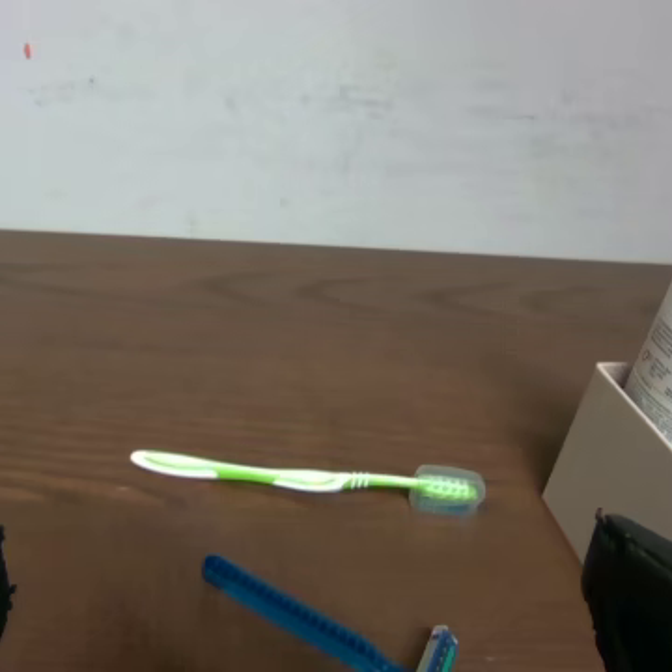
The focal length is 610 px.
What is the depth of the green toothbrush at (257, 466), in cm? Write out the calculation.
True size ~ 19.1 cm
Edges: (135, 451), (482, 495)
Size in pixels = sqrt((482 - 135)**2 + (495 - 451)**2) = 350 px
Depth = focal length * true size / size in pixels = 610 * 19.1 / 350 = 33.3 cm
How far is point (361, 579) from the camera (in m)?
0.287
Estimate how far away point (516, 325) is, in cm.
50.7
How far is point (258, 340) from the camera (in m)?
0.462
